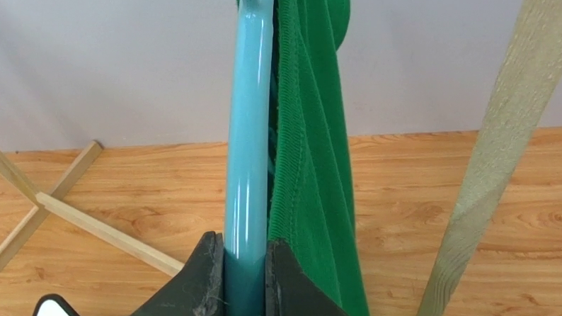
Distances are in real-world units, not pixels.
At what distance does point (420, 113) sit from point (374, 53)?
140 millimetres

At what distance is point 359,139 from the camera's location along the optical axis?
733mm

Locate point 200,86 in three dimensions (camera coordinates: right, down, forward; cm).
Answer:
(-11.8, -10.3, 66.6)

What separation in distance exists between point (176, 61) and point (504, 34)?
415 mm

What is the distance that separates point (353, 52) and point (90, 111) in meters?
0.42

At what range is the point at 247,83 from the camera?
139 millimetres

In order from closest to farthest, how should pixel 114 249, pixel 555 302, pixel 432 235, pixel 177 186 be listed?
1. pixel 555 302
2. pixel 432 235
3. pixel 114 249
4. pixel 177 186

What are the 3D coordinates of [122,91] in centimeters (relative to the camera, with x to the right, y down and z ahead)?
(-24.1, -10.0, 68.4)

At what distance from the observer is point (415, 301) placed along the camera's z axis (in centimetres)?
56.6

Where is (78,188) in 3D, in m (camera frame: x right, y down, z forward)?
(-0.344, 0.052, 0.749)

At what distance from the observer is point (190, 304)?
87mm

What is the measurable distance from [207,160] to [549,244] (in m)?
0.50

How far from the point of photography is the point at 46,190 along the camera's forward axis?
0.76 metres

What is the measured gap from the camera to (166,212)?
2.286 feet

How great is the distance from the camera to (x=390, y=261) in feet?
1.98

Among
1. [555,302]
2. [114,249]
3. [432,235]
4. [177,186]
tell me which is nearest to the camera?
[555,302]

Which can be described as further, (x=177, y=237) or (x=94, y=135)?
(x=94, y=135)

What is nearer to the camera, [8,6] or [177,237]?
[8,6]

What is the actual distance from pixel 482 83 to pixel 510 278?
0.26 meters

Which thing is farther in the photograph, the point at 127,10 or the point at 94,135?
the point at 94,135

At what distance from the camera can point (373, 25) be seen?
0.57m

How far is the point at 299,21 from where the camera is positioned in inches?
7.08

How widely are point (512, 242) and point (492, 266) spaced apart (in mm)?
44
